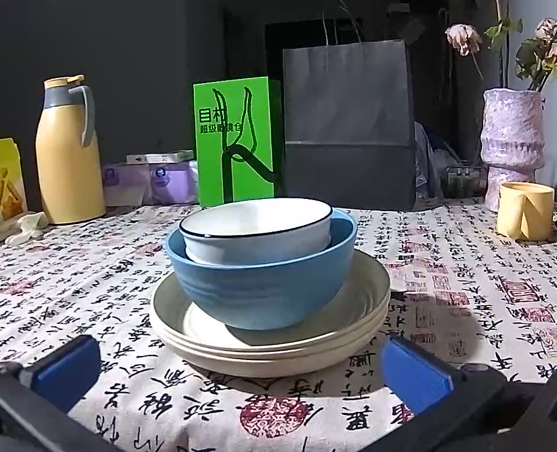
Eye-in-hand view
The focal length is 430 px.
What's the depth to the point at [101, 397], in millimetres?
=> 270mm
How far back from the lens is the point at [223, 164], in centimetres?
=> 93cm
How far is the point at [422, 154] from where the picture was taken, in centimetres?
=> 148cm
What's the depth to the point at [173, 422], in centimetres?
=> 25cm
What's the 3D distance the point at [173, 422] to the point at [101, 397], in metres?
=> 0.06m
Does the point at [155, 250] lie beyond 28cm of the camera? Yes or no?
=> Yes
